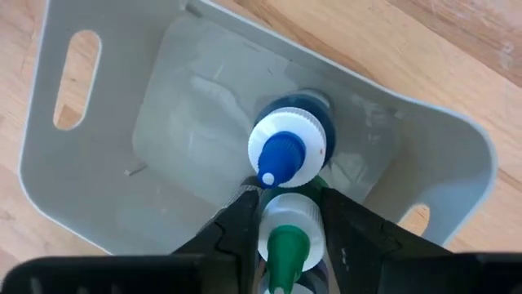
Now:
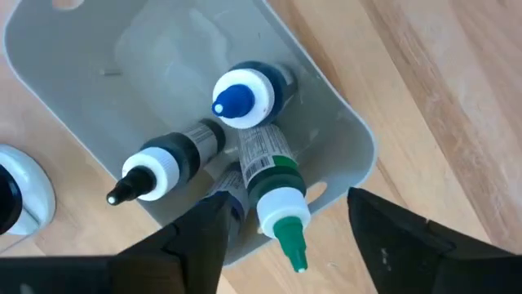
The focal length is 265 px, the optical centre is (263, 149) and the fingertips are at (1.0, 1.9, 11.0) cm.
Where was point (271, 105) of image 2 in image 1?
[325, 142]
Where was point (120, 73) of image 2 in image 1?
[145, 166]
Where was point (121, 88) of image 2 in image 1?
[152, 182]
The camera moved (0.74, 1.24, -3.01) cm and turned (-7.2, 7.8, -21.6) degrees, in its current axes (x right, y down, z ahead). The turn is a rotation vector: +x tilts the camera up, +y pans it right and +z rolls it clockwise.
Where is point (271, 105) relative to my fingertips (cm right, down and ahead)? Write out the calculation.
In image 1: (325, 142)
Lens distortion: small
With the camera's turn undone = (325, 142) rotated by (7.2, -7.8, 21.6) degrees = (293, 126)
Parallax in x = 293 − 271 = 22 px
Pixels from centre = 293 − 263 = 30 px
Depth = (focal length × move right − pixels from centre × move ahead) ÷ parallax = (265 × 0.74 − 30 × (-3.01)) ÷ 22 = (196.1 − (-90.3)) ÷ 22 = 286.4 ÷ 22 = 13.0 cm
Right of the camera = (x − centre x) × depth ÷ focal length = (271 − 263) × 13.0 ÷ 265 = 0.4 cm
Down from the camera = (y − centre y) × depth ÷ focal length = (105 − 149) × 13.0 ÷ 265 = -2.2 cm
Offset = (right, down, depth) − fingertips = (0.4, -2.2, 13.0) − (1.0, 1.9, 11.0) = (-0.6, -4.1, 2.0) cm
Between the fingers? no
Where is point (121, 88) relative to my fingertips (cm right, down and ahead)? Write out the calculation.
In image 1: (152, 182)
Lens distortion: small
With the camera's turn undone = (152, 182) rotated by (7.2, -7.8, 21.6) degrees = (109, 97)
Parallax in x = 109 − 121 = -12 px
Pixels from centre = 109 − 263 = -154 px
Depth = (focal length × move right − pixels from centre × move ahead) ÷ parallax = (265 × 0.74 − (-154) × (-3.01)) ÷ (-12) = (196.1 − 463.54) ÷ (-12) = -267.44 ÷ (-12) = 22.3 cm
Right of the camera = (x − centre x) × depth ÷ focal length = (121 − 263) × 22.3 ÷ 265 = -11.9 cm
Down from the camera = (y − centre y) × depth ÷ focal length = (88 − 149) × 22.3 ÷ 265 = -5.1 cm
Offset = (right, down, depth) − fingertips = (-11.9, -5.1, 22.3) − (1.0, 1.9, 11.0) = (-12.9, -7.0, 11.3) cm
Between the fingers? no
